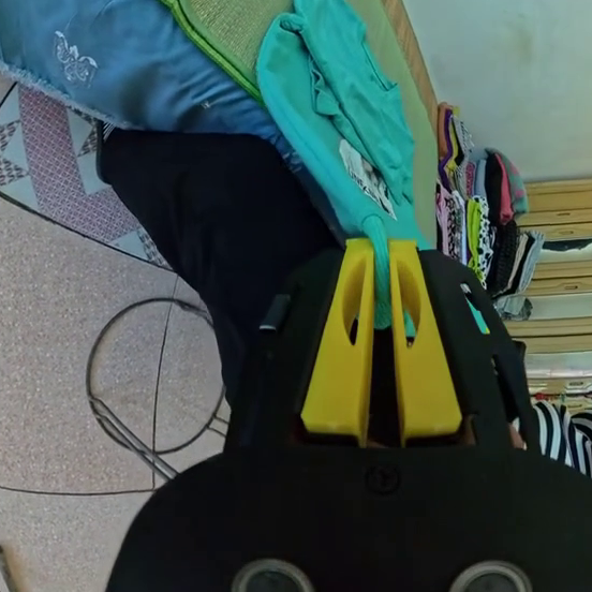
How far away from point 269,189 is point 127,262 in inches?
33.81

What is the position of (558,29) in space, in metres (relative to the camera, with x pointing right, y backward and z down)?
(1.418, -0.813, -1.557)

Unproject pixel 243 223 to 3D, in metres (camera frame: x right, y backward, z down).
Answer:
(-0.082, -0.457, -0.108)

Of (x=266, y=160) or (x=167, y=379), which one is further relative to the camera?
(x=167, y=379)

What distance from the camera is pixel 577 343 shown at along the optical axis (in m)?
1.82

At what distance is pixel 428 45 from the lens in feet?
4.41

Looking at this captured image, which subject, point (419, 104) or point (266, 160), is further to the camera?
point (419, 104)

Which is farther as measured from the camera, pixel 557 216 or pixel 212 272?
pixel 557 216

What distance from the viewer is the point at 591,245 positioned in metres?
1.83

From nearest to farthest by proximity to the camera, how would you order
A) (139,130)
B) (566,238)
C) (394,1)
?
(139,130) → (394,1) → (566,238)

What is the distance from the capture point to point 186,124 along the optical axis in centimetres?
55.7

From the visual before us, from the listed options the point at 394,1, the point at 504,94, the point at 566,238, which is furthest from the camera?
the point at 566,238

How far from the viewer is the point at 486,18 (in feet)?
3.27

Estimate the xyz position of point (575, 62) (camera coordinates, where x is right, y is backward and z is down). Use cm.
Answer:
(169.3, -94.5, -149.2)

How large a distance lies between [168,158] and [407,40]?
152.6cm

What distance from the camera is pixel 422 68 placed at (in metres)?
1.42

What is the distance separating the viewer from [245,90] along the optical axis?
0.45 metres

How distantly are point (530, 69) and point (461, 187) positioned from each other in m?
1.00

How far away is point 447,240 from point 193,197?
1.49 metres

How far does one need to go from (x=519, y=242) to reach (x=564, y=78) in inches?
52.17

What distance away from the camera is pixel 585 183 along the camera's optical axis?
186.3 cm

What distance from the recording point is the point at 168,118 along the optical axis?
0.54 metres

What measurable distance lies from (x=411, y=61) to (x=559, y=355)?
2617mm
